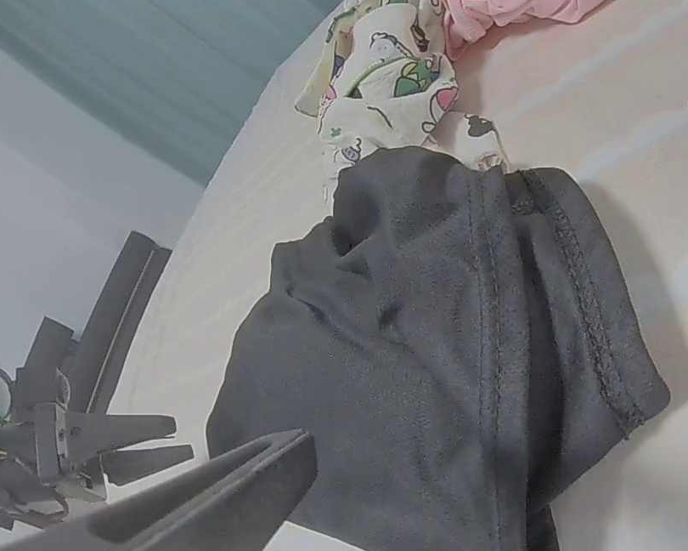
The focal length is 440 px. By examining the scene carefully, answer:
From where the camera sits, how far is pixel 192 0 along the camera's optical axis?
5.860ft

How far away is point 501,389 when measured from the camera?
0.125 metres

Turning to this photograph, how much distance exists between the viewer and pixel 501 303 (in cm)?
13.4

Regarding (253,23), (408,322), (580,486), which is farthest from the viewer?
(253,23)

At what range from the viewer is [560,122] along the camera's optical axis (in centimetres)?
20.3

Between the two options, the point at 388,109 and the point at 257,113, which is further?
the point at 257,113

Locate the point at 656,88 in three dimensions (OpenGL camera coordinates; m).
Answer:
(0.139, 0.086, -0.154)

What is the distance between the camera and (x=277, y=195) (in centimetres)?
60.5

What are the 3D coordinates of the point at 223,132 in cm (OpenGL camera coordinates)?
(-70.0, 76.8, -246.7)

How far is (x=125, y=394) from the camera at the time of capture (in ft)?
3.141

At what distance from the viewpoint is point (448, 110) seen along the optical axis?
294 millimetres

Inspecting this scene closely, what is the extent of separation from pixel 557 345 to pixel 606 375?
1.9cm

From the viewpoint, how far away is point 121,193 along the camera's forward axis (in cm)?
253.3

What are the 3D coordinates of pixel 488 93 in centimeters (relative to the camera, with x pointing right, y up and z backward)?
(9.5, 12.7, -27.8)

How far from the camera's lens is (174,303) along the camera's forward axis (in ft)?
2.906

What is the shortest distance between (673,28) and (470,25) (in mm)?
164

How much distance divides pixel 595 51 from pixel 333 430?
0.242 metres

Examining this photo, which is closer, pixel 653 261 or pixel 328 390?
pixel 653 261

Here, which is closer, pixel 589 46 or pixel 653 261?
pixel 653 261

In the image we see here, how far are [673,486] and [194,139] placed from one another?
2.786 meters

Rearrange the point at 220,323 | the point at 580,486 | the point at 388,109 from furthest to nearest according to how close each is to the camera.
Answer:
the point at 220,323 → the point at 388,109 → the point at 580,486

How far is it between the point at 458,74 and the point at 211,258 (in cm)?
55.5

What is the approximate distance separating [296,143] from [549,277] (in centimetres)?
58.9
